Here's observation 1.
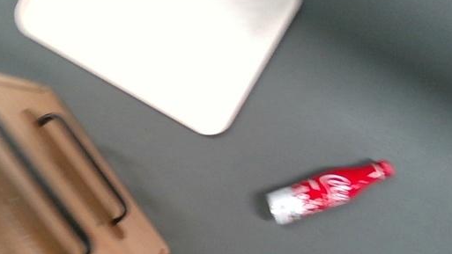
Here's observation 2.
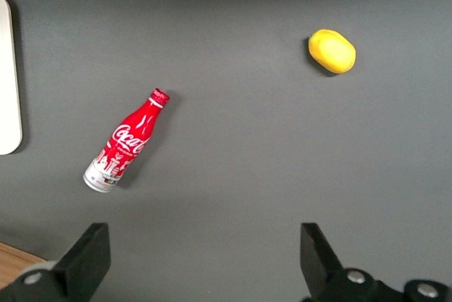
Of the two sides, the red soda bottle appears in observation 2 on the left.
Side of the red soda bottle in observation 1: right.
